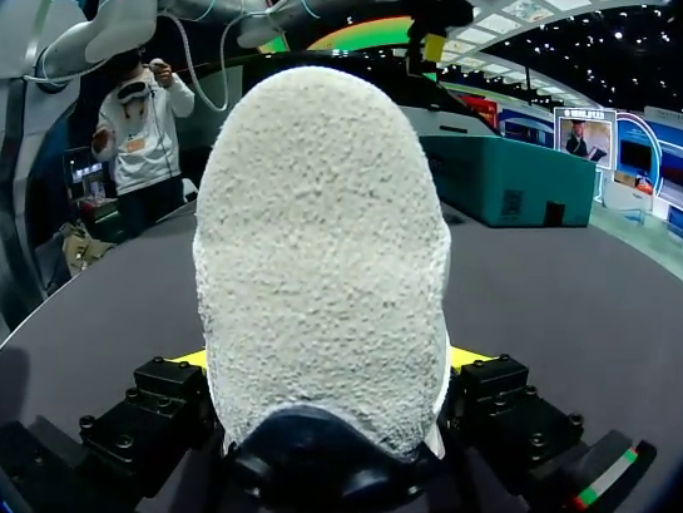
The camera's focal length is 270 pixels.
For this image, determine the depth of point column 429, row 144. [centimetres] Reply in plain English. Point column 429, row 144 appears at a camera distance of 57.8 centimetres.
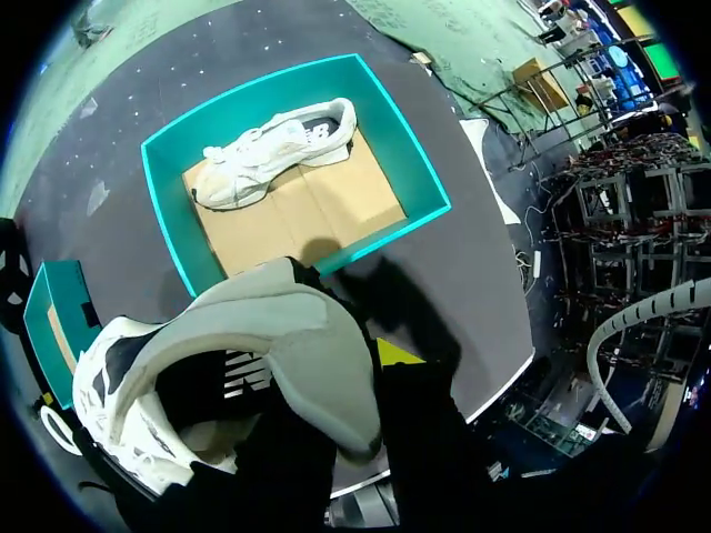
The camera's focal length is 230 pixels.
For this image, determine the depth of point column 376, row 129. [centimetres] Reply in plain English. Point column 376, row 129 appears at a camera distance of 37.4 centimetres.
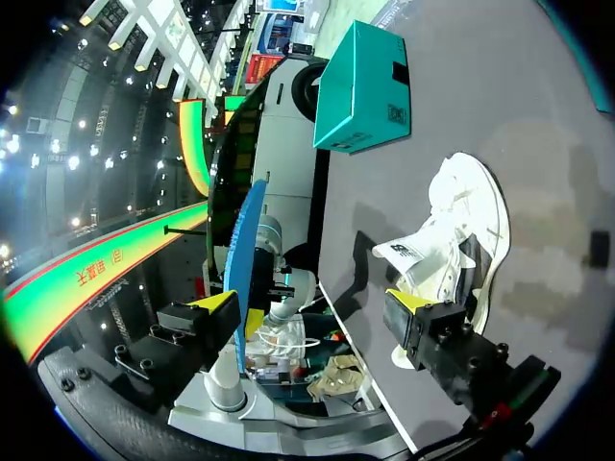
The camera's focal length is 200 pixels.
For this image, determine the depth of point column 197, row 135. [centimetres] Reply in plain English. Point column 197, row 135 appears at a camera distance of 446.7 centimetres.
